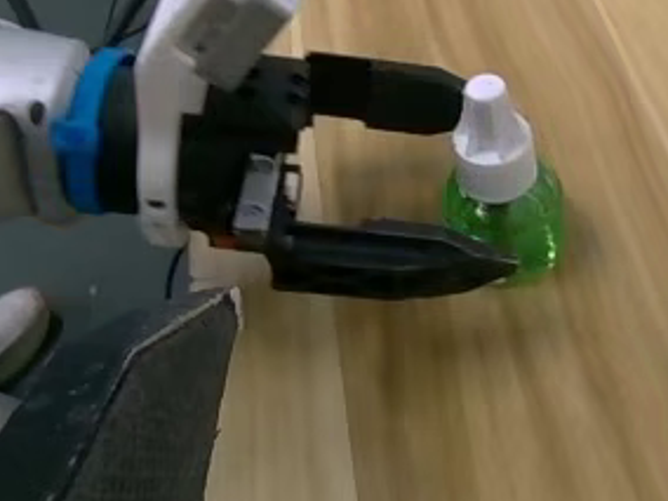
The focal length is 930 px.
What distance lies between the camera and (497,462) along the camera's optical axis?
0.312 metres

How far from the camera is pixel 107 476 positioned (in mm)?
73

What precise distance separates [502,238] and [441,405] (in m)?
0.066

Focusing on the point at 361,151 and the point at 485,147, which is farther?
the point at 361,151

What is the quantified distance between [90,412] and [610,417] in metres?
0.267

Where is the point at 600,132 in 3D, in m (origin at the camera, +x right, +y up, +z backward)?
(0.120, 0.052, -0.397)

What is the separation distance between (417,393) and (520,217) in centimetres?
7.5

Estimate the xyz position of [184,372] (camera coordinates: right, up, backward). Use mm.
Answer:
(-14, -12, -90)

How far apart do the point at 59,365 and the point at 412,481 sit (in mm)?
249

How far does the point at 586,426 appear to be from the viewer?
311mm

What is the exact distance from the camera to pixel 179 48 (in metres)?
0.280

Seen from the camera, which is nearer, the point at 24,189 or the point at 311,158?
the point at 24,189

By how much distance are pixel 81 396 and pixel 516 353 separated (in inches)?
10.77

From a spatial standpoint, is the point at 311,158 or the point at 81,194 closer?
the point at 81,194

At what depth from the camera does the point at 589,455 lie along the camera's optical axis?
305mm

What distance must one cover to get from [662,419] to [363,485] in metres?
0.106

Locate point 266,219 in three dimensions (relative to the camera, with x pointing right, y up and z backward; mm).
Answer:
(-20, 10, -300)

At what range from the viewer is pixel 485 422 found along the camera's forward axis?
0.322 m

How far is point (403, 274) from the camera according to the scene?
0.993ft

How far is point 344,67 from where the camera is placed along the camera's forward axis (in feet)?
1.115

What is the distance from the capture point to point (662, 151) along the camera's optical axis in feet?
1.251
